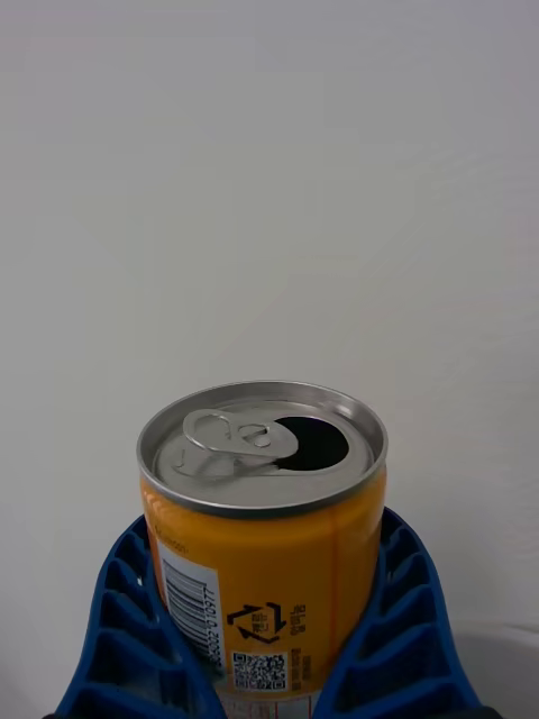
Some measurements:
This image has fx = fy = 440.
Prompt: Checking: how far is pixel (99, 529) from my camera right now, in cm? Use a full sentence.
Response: Looking through the camera, pixel (99, 529) is about 30.7 cm away.

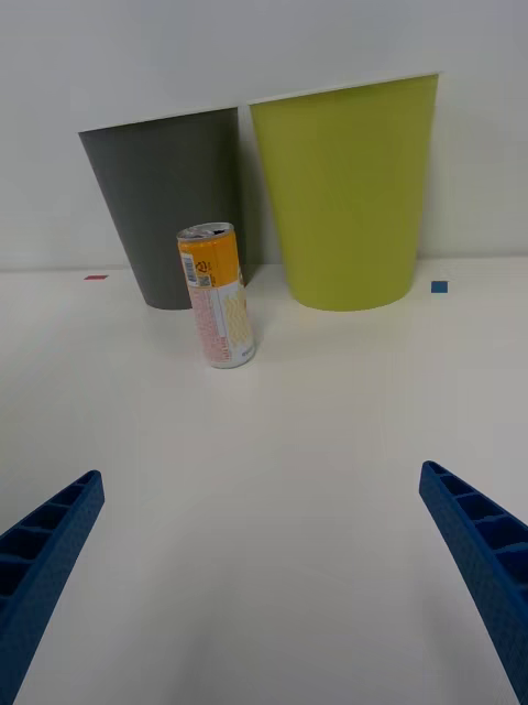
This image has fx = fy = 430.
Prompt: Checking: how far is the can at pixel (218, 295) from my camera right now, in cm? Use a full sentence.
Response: Looking through the camera, the can at pixel (218, 295) is about 39.2 cm away.

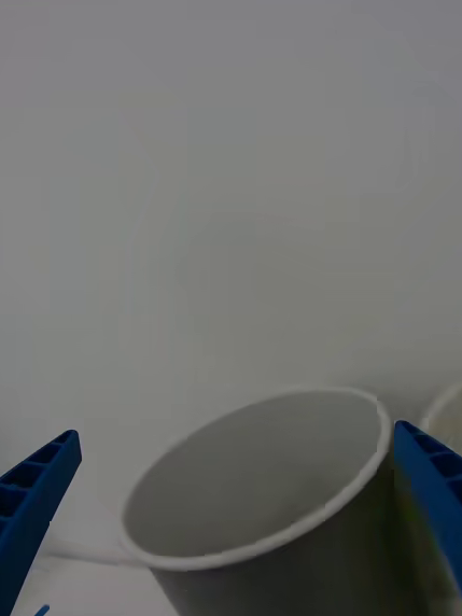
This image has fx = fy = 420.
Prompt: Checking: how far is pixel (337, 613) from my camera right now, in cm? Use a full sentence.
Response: Looking through the camera, pixel (337, 613) is about 22.8 cm away.

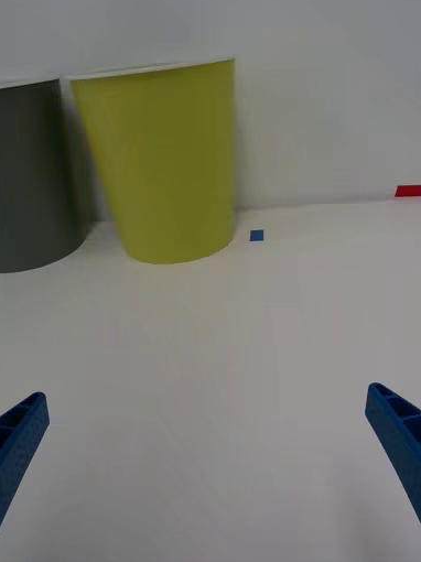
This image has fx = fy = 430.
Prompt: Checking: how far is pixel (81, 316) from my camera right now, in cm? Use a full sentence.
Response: Looking through the camera, pixel (81, 316) is about 46.7 cm away.

